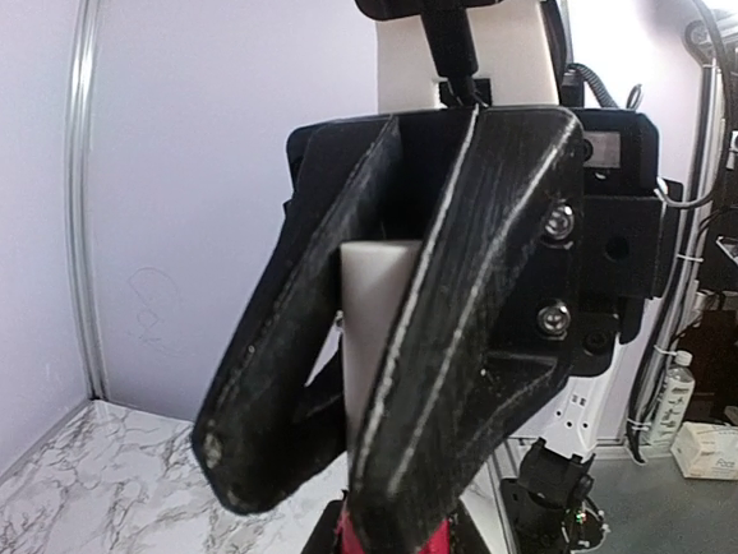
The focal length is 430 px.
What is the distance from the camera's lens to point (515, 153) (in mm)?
66

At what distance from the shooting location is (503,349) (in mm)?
92

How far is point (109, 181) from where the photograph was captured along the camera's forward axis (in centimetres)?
62.4

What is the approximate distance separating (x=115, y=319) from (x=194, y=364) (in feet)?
0.572

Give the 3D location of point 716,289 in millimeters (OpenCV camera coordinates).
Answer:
(596, 15, 573)

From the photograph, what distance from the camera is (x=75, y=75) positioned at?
0.556 m

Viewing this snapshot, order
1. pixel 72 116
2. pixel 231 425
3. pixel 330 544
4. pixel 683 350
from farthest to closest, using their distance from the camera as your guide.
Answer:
pixel 683 350 → pixel 72 116 → pixel 330 544 → pixel 231 425

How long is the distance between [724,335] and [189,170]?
1.454 meters

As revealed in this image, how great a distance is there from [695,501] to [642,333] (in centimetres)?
30.6

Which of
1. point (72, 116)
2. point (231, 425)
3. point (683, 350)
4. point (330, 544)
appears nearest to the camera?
point (231, 425)

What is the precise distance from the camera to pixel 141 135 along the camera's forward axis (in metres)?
0.601

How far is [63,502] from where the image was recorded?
1.397 ft

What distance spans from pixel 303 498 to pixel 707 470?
67.2 cm

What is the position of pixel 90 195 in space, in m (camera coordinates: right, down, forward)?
(-0.482, -0.143, 0.632)

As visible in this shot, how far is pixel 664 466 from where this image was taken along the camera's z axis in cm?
58.6

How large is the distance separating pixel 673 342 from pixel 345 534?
74.3 cm

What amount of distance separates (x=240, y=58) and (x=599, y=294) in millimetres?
619

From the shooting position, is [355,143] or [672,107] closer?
[355,143]

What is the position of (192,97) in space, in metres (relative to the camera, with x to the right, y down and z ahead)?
(-0.270, -0.273, 0.582)

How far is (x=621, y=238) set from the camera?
0.309 ft

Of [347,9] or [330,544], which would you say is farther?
[347,9]

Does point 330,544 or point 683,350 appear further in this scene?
point 683,350

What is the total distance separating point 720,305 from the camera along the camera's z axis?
58.8 centimetres
